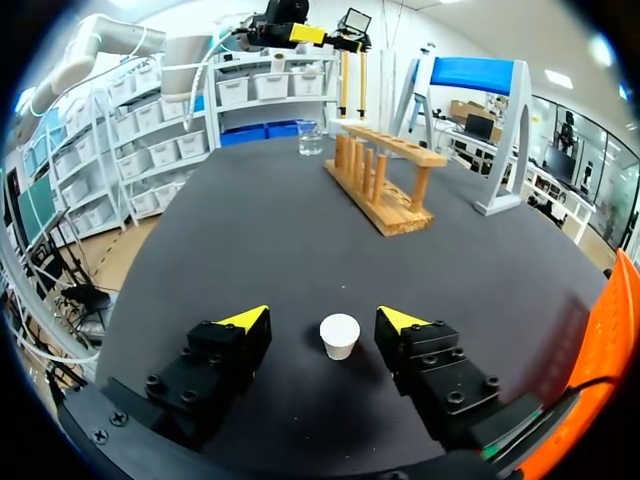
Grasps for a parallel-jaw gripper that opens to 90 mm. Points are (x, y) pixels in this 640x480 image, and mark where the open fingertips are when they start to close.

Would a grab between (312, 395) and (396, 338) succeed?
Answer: No

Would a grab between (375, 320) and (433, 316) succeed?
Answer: No

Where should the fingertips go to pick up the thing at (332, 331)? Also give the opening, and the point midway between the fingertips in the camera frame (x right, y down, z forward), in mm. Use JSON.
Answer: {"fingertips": [[303, 338], [373, 343]], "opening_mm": 43, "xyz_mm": [8, 66, 118]}

